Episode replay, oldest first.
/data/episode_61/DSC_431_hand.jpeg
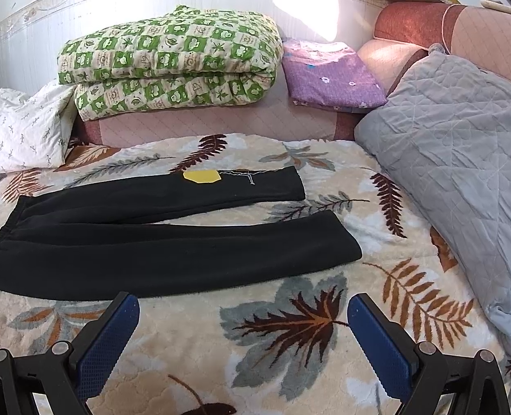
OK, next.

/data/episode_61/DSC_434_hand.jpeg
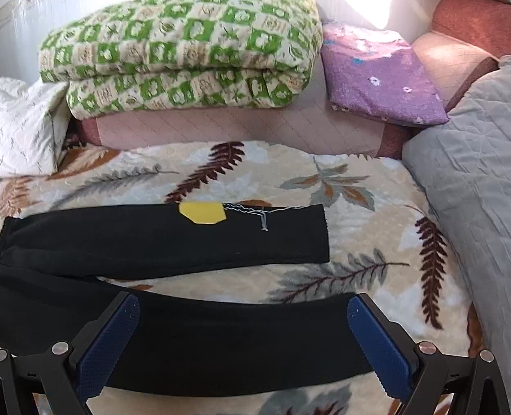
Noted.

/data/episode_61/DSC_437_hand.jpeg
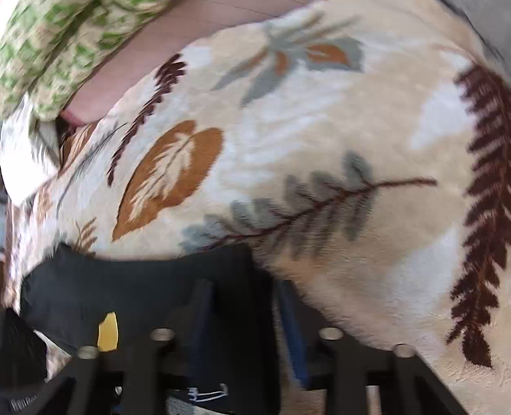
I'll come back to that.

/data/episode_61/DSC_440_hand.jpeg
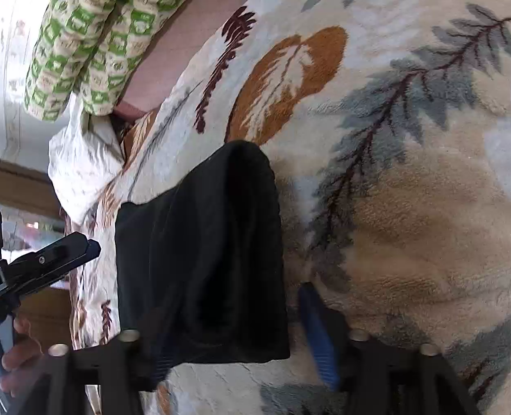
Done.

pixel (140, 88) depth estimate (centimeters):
44.1
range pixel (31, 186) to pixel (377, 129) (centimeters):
149.4
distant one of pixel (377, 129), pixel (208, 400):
pixel (208, 400)
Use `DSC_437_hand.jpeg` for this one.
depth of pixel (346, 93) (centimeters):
17.1
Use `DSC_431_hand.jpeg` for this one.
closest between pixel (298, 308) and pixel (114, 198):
pixel (298, 308)
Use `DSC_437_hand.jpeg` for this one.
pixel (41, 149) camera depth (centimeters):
43.2
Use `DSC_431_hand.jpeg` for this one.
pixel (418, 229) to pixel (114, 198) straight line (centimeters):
52.4
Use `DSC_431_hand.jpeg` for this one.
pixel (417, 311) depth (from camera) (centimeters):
24.1
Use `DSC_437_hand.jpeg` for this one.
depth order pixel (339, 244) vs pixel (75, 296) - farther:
pixel (75, 296)
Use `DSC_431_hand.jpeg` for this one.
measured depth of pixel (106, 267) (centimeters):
25.5
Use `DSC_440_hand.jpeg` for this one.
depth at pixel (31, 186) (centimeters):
94.1
